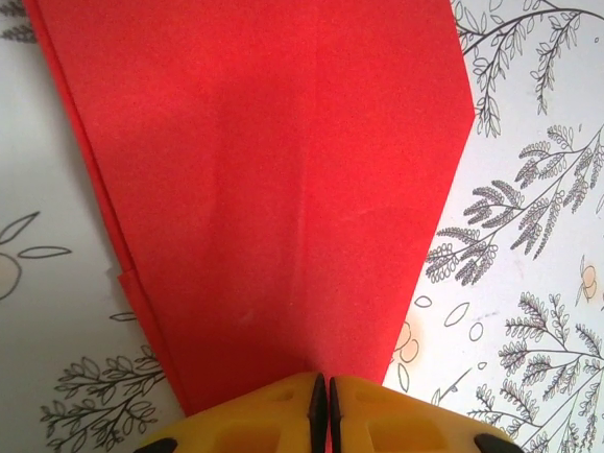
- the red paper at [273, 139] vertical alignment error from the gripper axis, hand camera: up: 2.2 inches
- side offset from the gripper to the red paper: left: 0.4 inches
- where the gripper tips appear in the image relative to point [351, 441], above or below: above
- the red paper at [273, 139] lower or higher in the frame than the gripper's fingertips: higher
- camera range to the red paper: 3.3 inches
